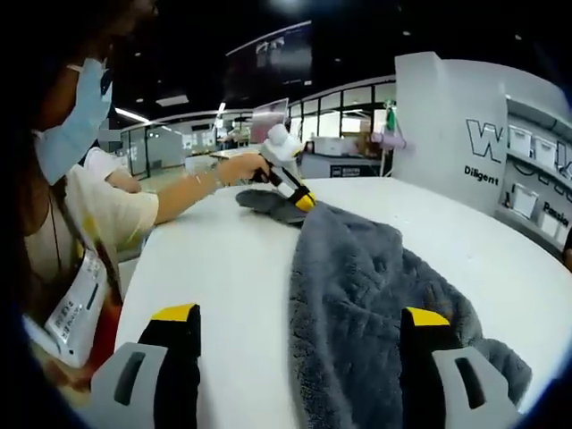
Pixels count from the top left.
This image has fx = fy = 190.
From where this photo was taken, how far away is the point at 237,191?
roughly 647 millimetres
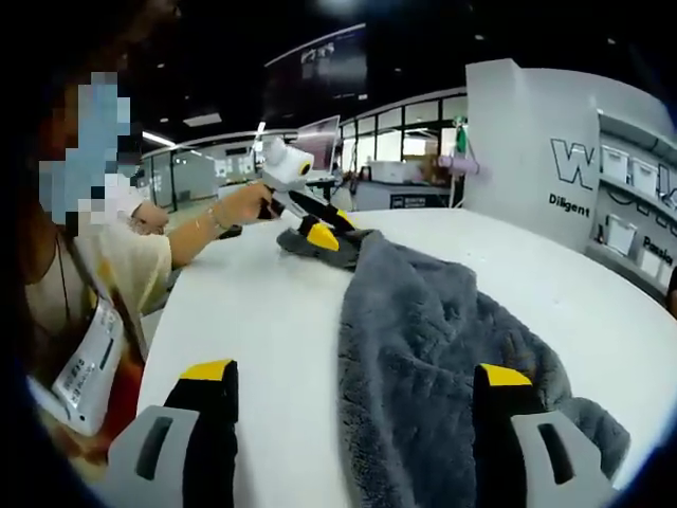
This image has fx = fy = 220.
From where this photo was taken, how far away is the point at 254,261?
roughly 412 millimetres
